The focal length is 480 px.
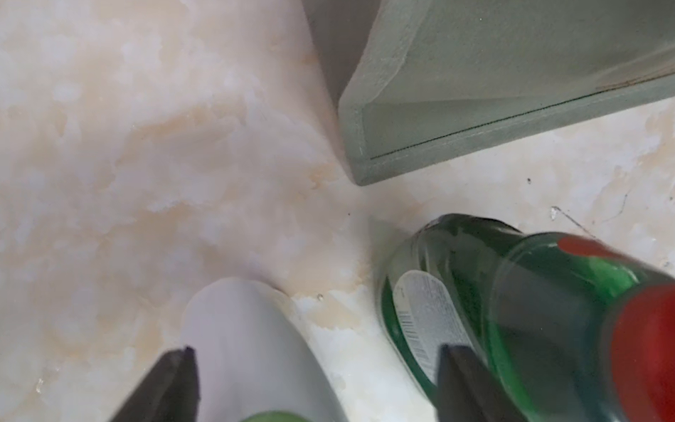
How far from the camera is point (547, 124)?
0.30 m

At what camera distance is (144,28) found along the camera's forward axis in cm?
28.8

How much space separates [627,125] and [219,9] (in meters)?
0.27

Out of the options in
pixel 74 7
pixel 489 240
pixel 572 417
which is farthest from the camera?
pixel 74 7

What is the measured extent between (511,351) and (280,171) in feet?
0.58

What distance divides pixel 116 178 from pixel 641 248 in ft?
1.00

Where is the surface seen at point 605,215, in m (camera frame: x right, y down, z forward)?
(0.156, -0.001, 0.294)

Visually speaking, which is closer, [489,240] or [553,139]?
[489,240]

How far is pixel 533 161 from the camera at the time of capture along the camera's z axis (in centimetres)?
29.5

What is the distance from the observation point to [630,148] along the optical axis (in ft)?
0.99

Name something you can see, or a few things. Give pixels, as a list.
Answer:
- white green-capped bottle (257, 349)

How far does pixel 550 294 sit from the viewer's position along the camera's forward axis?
0.393 ft

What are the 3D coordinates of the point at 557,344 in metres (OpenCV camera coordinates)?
(0.048, 0.026, 0.115)

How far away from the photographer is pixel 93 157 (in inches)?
10.80

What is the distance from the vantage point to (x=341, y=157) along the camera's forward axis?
286mm

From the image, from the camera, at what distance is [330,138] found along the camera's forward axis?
287 mm

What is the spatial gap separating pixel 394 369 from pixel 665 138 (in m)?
0.21

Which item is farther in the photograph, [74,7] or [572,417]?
[74,7]
